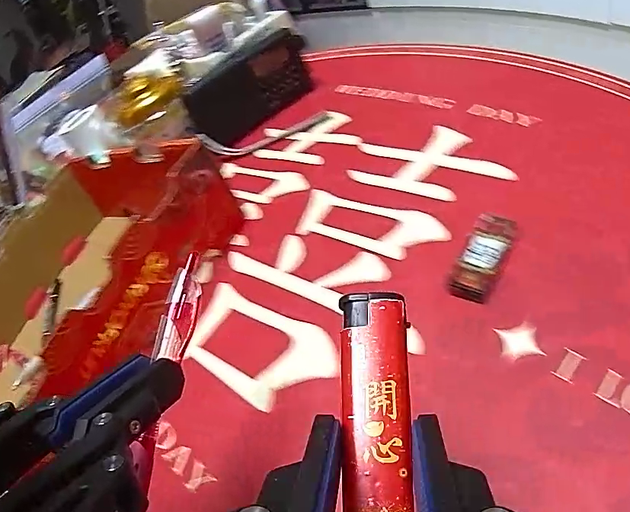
1. Please report the distance between the lens and the point at <614, 389>.
A) 19.9 cm B) 38.4 cm
A
2. From the camera's point of view, is the point at <389, 152> more than 33 cm away?
A) No B) Yes
B
3. From the camera, how far is the point at <436, 325>?
A) 52.3 cm B) 7.2 cm C) 13.9 cm D) 27.0 cm
D
4. How far into the scene is the point at <624, 232>, counting from the camera?
A) 75.1 cm B) 126.8 cm C) 26.3 cm D) 44.5 cm
C
5. Where along the depth axis is the point at <78, 491>, counting from the camera?
A) 10.5 cm B) 3.6 cm C) 6.2 cm
A
6. Measure the point at <193, 424> to the point at <389, 152>, straight line.
A) 15.2 cm B) 28.1 cm C) 52.2 cm
B
7. From where this photo was taken, how far away is the point at <193, 424>?
A) 28.4 cm B) 128.8 cm C) 77.8 cm D) 47.0 cm
A
8. What is the distance between the camera and the point at <357, 123>?
A) 47.1 cm B) 22.1 cm
A
